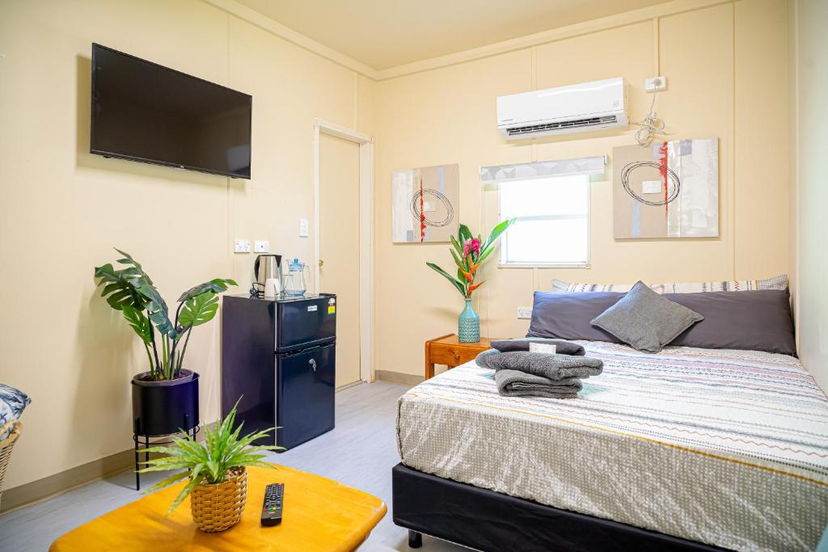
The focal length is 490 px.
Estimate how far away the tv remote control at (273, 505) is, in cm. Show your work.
Opposite edges: (274, 483), (270, 526)
Real size across the view ≈ 12.5 cm
Apparent size = √((274 - 270)² + (526 - 483)²) = 43 px
Distance = focal length × real size / apparent size = 490 × 12.5 / 43 = 142.4 cm
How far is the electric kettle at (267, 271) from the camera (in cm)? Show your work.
Opposite edges: (263, 253), (263, 291)
Real size across the view ≈ 24.8 cm
Apparent size = 291 - 253 = 38 px
Distance = focal length × real size / apparent size = 490 × 24.8 / 38 = 319.8 cm
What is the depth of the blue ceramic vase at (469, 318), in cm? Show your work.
Opposite edges: (469, 299), (469, 343)
Real size across the view ≈ 34.6 cm
Apparent size = 343 - 299 = 44 px
Distance = focal length × real size / apparent size = 490 × 34.6 / 44 = 385.3 cm
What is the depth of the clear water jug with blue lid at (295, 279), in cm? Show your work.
Opposite edges: (296, 258), (296, 296)
Real size across the view ≈ 26.7 cm
Apparent size = 296 - 258 = 38 px
Distance = focal length × real size / apparent size = 490 × 26.7 / 38 = 344.3 cm
